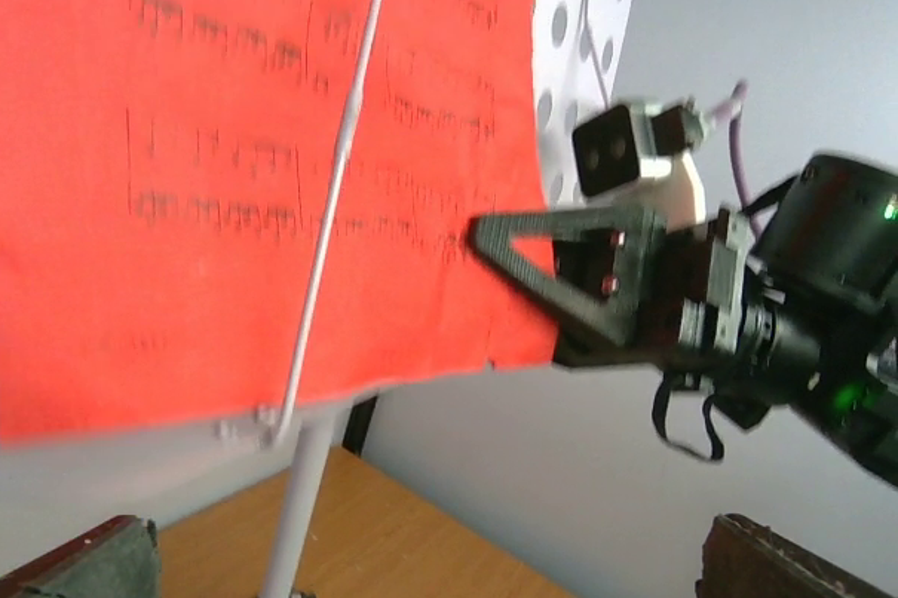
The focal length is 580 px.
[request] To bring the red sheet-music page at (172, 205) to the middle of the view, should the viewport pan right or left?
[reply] left
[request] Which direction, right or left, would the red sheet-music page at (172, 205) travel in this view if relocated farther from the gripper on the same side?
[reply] left
